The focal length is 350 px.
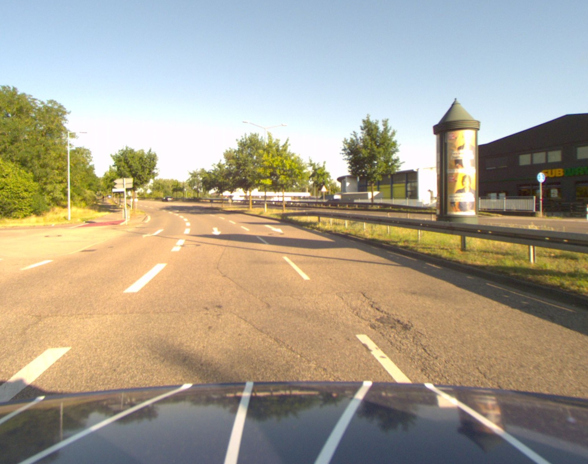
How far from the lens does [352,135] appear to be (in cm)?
3932

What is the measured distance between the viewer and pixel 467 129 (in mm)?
14512

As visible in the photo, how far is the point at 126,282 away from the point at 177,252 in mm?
4508

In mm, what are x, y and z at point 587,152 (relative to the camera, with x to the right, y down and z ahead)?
(23427, -6603, 31223)

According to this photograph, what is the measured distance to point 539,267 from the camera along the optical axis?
24.9 feet

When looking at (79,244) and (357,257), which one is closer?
(357,257)

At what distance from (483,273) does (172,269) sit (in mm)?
7009

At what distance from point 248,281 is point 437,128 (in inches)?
453

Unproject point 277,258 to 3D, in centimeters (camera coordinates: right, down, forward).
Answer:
(-56, 77, 1043)

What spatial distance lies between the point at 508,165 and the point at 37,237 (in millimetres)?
40195

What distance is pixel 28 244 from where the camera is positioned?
13610mm

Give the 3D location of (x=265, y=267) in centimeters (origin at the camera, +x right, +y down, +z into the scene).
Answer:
(-81, 91, 913)

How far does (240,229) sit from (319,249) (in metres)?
9.21

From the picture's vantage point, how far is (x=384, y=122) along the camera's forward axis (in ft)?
121

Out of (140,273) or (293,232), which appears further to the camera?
(293,232)

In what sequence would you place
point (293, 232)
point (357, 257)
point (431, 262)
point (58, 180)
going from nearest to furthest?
point (431, 262) → point (357, 257) → point (293, 232) → point (58, 180)

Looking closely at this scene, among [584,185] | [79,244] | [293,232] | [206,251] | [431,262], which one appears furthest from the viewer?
[584,185]

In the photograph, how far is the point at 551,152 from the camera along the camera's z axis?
33485 millimetres

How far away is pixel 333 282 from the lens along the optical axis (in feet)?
24.4

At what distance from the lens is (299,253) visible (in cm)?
1126

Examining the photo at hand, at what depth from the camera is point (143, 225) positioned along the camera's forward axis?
971 inches

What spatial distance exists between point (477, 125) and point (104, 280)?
1451cm

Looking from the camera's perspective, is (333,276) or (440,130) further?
(440,130)
